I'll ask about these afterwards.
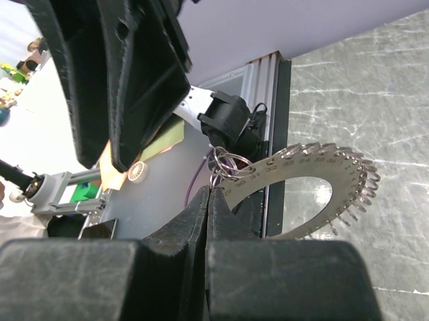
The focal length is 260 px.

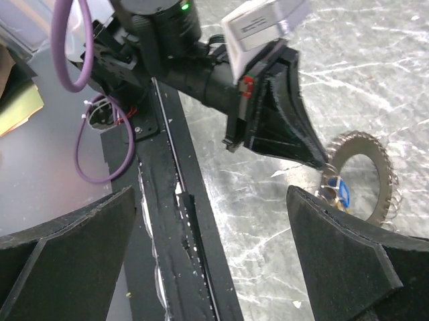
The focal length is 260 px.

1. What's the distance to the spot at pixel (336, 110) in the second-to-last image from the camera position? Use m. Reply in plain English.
The distance between the lens and the spot at pixel (336, 110) in the second-to-last image is 0.498 m.
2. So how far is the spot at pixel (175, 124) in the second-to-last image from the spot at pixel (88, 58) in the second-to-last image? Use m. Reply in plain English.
The segment joining the spot at pixel (175, 124) in the second-to-last image and the spot at pixel (88, 58) in the second-to-last image has a length of 0.603 m.
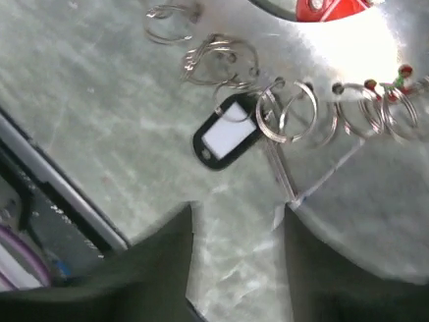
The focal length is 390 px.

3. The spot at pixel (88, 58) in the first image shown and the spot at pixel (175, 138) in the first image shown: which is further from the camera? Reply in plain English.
Between the spot at pixel (88, 58) in the first image shown and the spot at pixel (175, 138) in the first image shown, the greater distance from the camera belongs to the spot at pixel (175, 138) in the first image shown.
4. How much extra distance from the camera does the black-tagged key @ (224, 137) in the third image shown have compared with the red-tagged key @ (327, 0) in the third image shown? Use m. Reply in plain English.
Along the viewing axis, the black-tagged key @ (224, 137) in the third image shown lies beyond the red-tagged key @ (327, 0) in the third image shown by 0.052 m.
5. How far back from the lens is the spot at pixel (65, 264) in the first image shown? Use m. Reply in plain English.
From the lens, the spot at pixel (65, 264) in the first image shown is about 0.032 m away.
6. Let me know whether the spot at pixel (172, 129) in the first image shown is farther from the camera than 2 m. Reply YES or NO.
NO
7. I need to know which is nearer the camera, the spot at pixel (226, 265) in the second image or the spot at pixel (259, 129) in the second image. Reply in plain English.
Of the spot at pixel (226, 265) in the second image and the spot at pixel (259, 129) in the second image, the camera is closer to the spot at pixel (259, 129) in the second image.
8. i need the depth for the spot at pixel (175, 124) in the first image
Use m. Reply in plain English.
The range from the camera to the spot at pixel (175, 124) in the first image is 0.773 m.
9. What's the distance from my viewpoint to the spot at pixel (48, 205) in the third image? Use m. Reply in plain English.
The camera depth at the spot at pixel (48, 205) in the third image is 0.310 m.
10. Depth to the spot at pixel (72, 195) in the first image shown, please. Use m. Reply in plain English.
The camera sees the spot at pixel (72, 195) in the first image shown at a depth of 0.899 m.
